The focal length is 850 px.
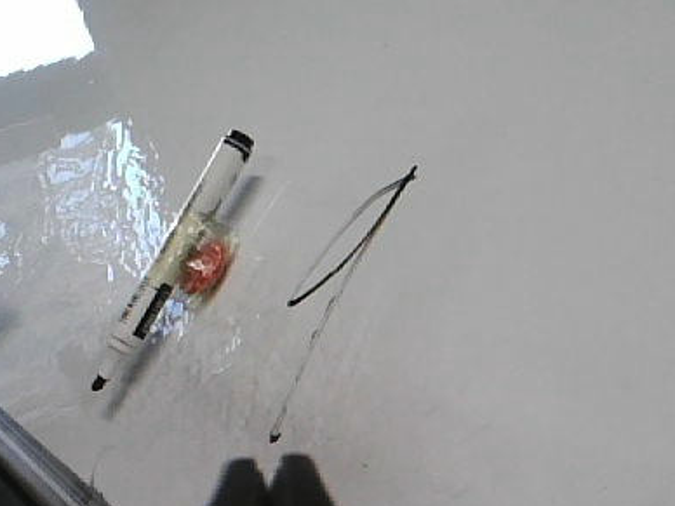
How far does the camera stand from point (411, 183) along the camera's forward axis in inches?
13.78

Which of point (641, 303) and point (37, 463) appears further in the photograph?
point (37, 463)

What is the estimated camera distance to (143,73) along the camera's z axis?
0.556m

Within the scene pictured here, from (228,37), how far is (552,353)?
0.310 meters

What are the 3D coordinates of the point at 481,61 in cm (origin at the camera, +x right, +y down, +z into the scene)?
(5.8, -7.8, 36.0)

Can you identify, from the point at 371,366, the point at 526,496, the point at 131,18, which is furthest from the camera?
the point at 131,18

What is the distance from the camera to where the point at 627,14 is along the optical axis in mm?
324

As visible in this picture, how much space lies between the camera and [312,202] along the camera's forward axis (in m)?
0.385

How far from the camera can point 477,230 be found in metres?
0.316

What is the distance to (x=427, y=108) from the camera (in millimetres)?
366

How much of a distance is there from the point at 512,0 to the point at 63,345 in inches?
11.34

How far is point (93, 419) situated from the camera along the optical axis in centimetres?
40.7

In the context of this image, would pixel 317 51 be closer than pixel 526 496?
No

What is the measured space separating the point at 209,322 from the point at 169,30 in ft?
0.831

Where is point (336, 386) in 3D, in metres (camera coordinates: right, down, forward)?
(0.000, 0.051, 0.321)

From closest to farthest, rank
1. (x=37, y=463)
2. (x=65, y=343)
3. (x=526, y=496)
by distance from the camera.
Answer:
1. (x=526, y=496)
2. (x=37, y=463)
3. (x=65, y=343)

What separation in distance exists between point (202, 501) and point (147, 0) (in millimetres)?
398

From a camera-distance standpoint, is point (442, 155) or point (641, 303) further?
point (442, 155)

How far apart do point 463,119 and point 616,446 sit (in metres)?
0.153

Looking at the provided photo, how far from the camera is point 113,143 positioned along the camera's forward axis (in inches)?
21.18

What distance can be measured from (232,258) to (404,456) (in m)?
0.153

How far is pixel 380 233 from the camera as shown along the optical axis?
0.348m

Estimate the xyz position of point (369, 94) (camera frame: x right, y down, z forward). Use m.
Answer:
(0.014, -0.072, 0.397)
